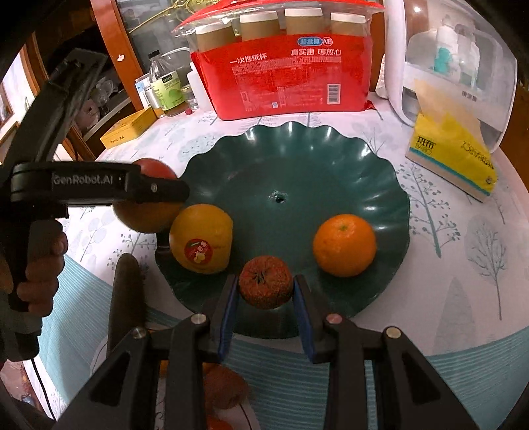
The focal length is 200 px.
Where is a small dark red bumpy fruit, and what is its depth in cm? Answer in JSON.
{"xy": [266, 286], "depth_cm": 10.2}
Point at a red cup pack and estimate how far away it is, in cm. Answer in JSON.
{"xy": [281, 76], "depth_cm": 24.6}
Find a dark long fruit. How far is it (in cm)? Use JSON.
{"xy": [127, 298], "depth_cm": 14.2}
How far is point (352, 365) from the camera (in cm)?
4.8
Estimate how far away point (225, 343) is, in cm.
6.8
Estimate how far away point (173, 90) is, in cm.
38.3
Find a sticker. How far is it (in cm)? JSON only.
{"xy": [200, 243], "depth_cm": 13.3}
